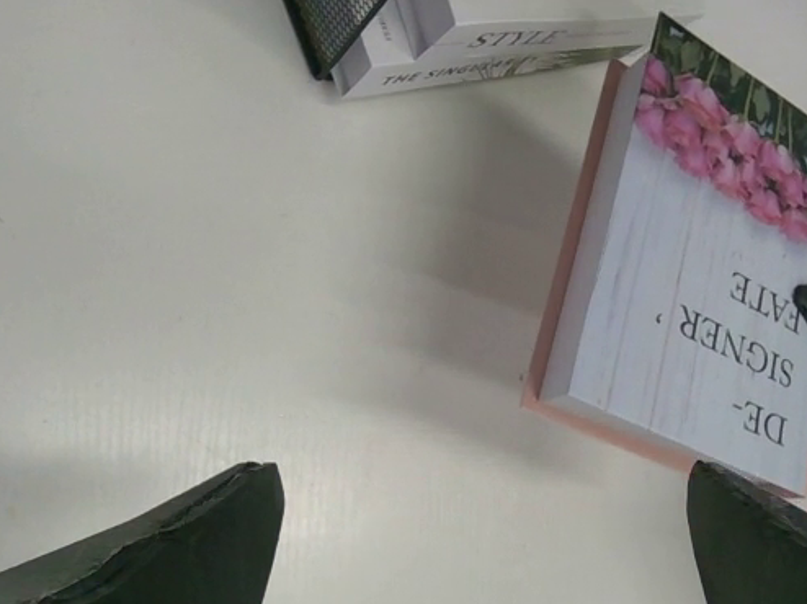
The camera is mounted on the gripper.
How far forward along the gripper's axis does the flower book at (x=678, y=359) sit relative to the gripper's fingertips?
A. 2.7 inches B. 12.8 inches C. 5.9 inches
C

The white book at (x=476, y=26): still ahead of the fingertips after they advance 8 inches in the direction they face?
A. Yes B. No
A

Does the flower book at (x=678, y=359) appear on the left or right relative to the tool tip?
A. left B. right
B

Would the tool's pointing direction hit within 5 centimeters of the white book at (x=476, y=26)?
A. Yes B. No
A

